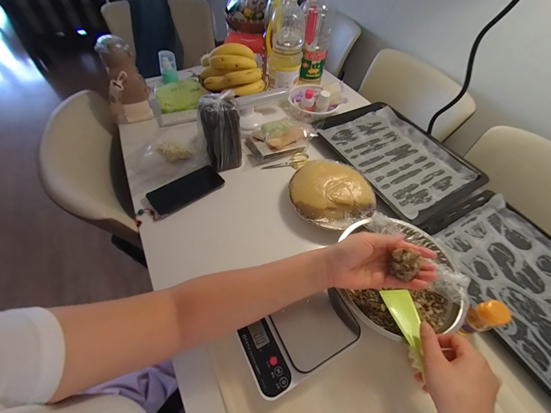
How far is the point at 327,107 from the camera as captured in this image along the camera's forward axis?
2.334ft

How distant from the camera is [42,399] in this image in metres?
0.204

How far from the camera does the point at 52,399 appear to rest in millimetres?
215

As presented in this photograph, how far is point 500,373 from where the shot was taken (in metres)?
0.426

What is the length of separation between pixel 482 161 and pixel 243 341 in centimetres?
79.2

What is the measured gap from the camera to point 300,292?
1.139 feet

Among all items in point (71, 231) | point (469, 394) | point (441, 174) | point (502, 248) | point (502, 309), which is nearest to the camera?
point (469, 394)

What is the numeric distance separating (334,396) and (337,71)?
1125 millimetres

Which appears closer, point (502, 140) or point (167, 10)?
point (502, 140)

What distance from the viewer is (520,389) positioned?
41.0 cm

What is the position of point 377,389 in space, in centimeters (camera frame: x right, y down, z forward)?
(15.4, 27.7, 37.6)

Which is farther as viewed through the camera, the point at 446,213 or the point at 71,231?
the point at 71,231

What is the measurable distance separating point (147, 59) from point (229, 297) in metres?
1.077

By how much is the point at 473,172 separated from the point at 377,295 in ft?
1.572

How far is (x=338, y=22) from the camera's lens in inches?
36.62

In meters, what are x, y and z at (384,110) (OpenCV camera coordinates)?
(0.341, -0.302, 0.780)

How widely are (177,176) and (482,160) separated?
32.84 inches

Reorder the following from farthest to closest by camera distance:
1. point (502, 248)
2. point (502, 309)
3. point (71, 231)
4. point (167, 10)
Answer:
point (71, 231)
point (167, 10)
point (502, 248)
point (502, 309)

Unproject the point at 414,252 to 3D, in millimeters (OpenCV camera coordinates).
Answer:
(188, 62, 337)

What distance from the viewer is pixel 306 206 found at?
0.515 metres

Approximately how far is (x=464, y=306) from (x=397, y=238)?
0.179 m

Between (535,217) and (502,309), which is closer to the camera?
(502,309)

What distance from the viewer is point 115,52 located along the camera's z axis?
583 millimetres
